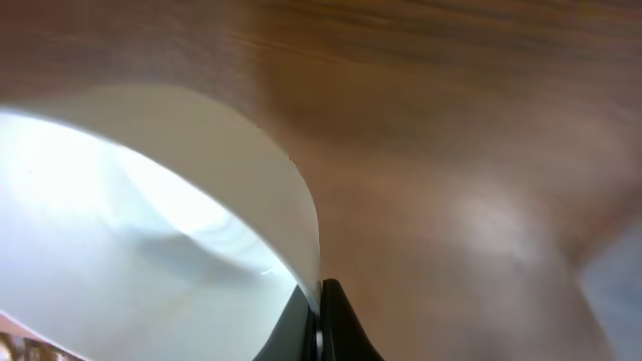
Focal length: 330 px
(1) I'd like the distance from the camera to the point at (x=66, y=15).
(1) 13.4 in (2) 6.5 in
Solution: (2)
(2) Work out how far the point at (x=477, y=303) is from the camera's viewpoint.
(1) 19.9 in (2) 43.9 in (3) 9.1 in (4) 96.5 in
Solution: (3)
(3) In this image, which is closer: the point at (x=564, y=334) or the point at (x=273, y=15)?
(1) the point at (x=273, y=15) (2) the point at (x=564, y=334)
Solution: (1)
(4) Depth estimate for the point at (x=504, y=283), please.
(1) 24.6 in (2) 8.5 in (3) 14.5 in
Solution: (2)
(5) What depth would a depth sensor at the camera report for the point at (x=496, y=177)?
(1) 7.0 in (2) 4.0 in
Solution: (1)
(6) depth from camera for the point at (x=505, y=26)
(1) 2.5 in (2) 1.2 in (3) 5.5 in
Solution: (3)
